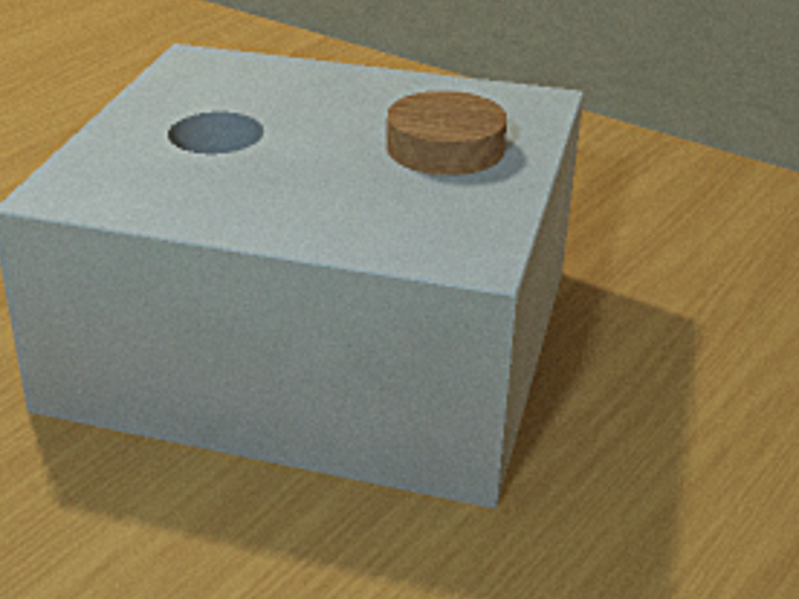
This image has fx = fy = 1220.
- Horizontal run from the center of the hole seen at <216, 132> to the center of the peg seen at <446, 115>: 2.5 inches
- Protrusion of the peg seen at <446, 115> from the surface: 0.4 inches
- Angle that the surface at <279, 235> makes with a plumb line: 90°
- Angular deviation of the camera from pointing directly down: 56°
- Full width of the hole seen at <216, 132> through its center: 1.1 inches
